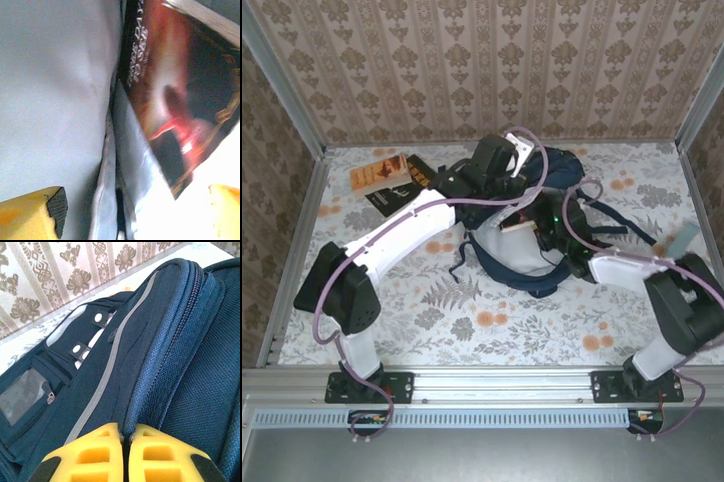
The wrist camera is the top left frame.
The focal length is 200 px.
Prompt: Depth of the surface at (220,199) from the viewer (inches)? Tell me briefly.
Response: It's roughly 3.1 inches from the lens.

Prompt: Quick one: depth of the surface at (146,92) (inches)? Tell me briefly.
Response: Depth: 6.8 inches.

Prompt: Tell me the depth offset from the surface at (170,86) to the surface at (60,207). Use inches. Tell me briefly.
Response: My estimate is -2.1 inches.

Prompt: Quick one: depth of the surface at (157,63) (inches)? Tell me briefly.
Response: About 6.0 inches.

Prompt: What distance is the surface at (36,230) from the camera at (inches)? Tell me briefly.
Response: Maybe 2.7 inches.

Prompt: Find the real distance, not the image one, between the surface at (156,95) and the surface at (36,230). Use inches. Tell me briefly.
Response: approx 4.8 inches

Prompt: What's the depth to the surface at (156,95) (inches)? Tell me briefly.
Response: Its depth is about 6.3 inches.

